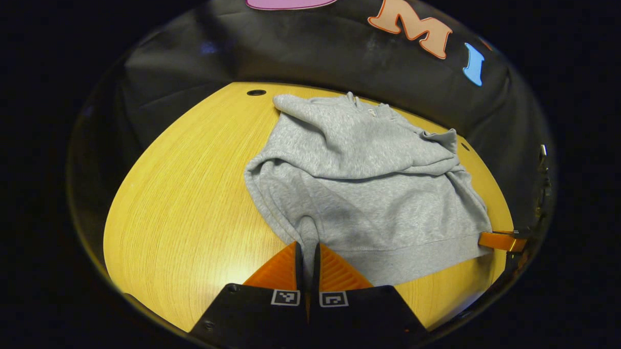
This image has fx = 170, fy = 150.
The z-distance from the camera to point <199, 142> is 0.224 meters.
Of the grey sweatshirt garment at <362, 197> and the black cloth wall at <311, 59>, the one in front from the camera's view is the grey sweatshirt garment.
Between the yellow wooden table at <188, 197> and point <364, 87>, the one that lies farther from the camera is point <364, 87>.
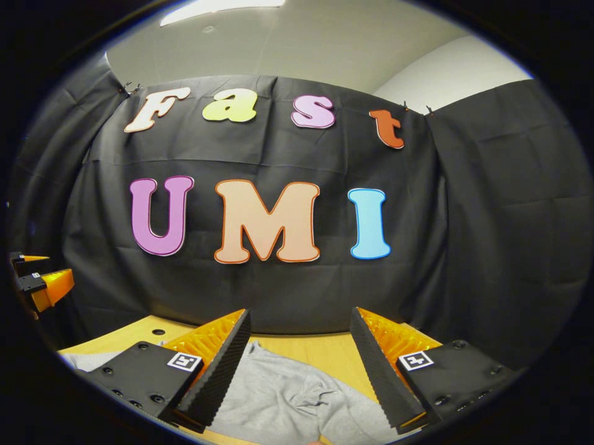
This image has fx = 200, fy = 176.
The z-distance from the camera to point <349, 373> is 0.381 meters.
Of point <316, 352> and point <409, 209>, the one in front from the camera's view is point <316, 352>.
